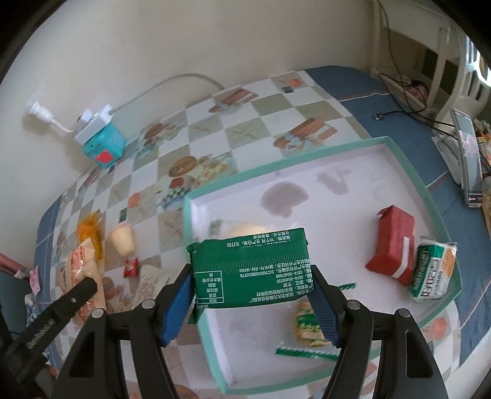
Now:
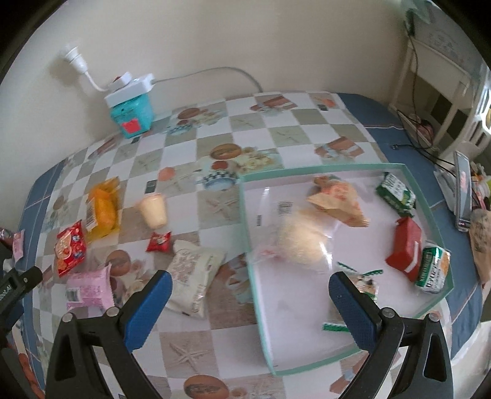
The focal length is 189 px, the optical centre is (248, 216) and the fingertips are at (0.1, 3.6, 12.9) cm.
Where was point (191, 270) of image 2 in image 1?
[152, 294]
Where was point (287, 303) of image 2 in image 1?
[240, 323]
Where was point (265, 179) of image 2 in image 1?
[216, 190]
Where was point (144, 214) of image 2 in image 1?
[114, 244]
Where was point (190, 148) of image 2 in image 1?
[153, 169]
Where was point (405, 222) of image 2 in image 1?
[389, 213]
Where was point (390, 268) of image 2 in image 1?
[372, 275]
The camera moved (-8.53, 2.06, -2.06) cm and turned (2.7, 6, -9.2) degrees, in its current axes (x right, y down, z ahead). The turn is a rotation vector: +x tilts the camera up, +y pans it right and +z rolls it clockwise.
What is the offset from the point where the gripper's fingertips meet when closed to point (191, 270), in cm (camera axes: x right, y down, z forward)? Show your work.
In image 1: (152, 294)
Lens distortion: too large to triangulate
Depth by eye ≈ 19.1 cm
Right of the camera ≈ -6.1 cm
Down from the camera ≈ 5.8 cm
Offset = (right, down, depth) - fingertips = (-6.1, 5.8, 19.1) - (0.1, 3.6, 12.9) = (-6.2, 2.2, 6.2) cm
Between the fingers? no
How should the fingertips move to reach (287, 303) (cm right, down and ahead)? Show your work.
In image 1: (240, 323)
Lens distortion: too large to triangulate
Depth by eye ≈ 18.5 cm
Right of the camera ≈ 4.2 cm
Down from the camera ≈ 9.4 cm
Offset = (right, down, depth) - fingertips = (4.2, 9.4, 18.5) - (0.1, 3.6, 12.9) = (4.1, 5.8, 5.6) cm
Between the fingers? no
